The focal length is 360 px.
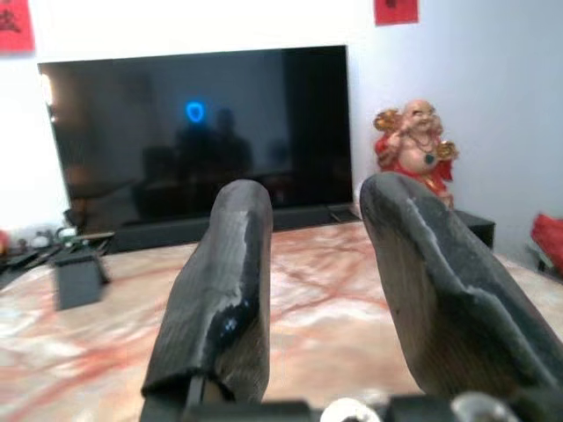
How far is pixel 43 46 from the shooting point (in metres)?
1.30

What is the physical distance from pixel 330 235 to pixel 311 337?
389 millimetres

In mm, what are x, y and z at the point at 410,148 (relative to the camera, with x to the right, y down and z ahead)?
(501, -238, 1409)

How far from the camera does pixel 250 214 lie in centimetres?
7.4

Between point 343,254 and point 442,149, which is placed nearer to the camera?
point 343,254

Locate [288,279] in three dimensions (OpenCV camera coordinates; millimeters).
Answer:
(7, 117, 582)

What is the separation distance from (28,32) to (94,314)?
1.29 m

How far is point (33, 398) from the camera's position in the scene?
0.36 m

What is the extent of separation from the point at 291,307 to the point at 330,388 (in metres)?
0.16

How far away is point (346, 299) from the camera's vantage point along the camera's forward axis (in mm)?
500

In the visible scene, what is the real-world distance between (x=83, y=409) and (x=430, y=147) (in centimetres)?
140.7

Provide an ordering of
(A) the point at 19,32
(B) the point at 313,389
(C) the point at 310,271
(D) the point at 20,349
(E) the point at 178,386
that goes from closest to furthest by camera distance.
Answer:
(E) the point at 178,386, (B) the point at 313,389, (D) the point at 20,349, (C) the point at 310,271, (A) the point at 19,32

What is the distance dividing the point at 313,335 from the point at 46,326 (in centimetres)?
39.0

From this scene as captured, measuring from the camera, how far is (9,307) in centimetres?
58.7

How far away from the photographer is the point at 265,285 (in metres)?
0.07

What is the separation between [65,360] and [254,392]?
454 millimetres

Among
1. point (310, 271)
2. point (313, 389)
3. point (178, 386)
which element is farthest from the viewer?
point (310, 271)

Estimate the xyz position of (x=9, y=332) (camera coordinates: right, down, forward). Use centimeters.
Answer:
(-39.5, 17.9, 50.1)

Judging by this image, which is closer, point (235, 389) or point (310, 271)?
point (235, 389)

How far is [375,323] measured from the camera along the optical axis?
1.426 feet

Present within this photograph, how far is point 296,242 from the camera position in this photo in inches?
30.08

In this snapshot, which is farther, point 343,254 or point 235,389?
point 343,254

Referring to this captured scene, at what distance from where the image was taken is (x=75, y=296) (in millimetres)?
562
